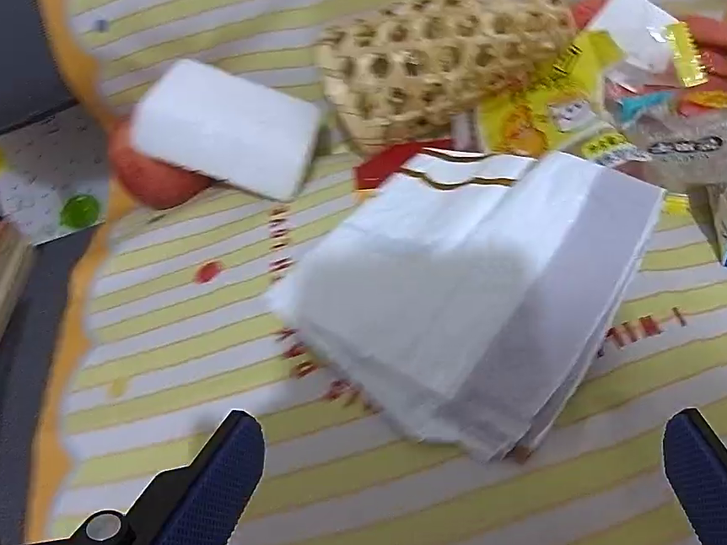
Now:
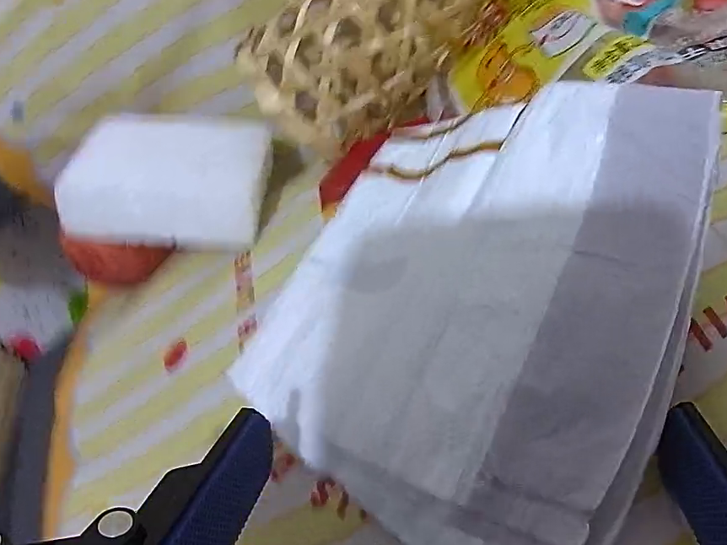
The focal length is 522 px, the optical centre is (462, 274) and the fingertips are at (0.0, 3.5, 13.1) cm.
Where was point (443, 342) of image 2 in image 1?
[450, 302]
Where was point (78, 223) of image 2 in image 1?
[149, 143]
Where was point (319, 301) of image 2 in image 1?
[354, 257]
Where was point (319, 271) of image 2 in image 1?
[355, 235]
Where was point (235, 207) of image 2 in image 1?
[288, 167]
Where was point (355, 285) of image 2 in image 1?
[386, 252]
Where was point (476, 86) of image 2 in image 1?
[499, 132]
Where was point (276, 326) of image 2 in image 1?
[311, 268]
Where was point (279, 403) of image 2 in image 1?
[309, 326]
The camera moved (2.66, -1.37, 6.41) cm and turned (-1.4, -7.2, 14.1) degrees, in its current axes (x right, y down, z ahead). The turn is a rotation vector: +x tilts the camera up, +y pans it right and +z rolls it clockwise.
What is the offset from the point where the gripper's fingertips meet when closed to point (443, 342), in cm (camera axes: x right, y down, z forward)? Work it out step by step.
Same point in image 1: (450, 302)
Lens distortion: small
Without the rotation = (450, 302) rotated by (1.4, 7.2, -14.1) degrees = (521, 283)
Disparity in x = 521 - 443 = 78 px
Pixels from centre = 521 - 462 = 59 px
Depth = (focal length × move right - pixels from centre × move ahead) / disparity = (522 × 2.66 - 59 × 6.41) / 78 = (1388.52 - 378.19) / 78 = 1010.33 / 78 = 13.0 cm
Right of the camera = (x - centre x) × depth / focal length = (443 - 462) × 13.0 / 522 = -0.5 cm
Down from the camera = (y - centre y) × depth / focal length = (342 - 274) × 13.0 / 522 = 1.7 cm
Offset = (right, down, depth) - fingertips = (-0.5, 1.7, 13.0) - (0.0, 3.5, 13.1) = (-0.5, -1.8, -0.1) cm
Between the fingers? maybe
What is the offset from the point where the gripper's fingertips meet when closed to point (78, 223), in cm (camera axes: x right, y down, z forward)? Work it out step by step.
Same point in image 1: (149, 143)
Lens distortion: too large to triangulate
Depth by eye ≈ 19.2 cm
Right of the camera ≈ -17.7 cm
Down from the camera ≈ -2.4 cm
Offset = (right, down, depth) - fingertips = (-17.7, -2.4, 19.2) - (0.0, 3.5, 13.1) = (-17.7, -5.9, 6.1) cm
Between the fingers? no
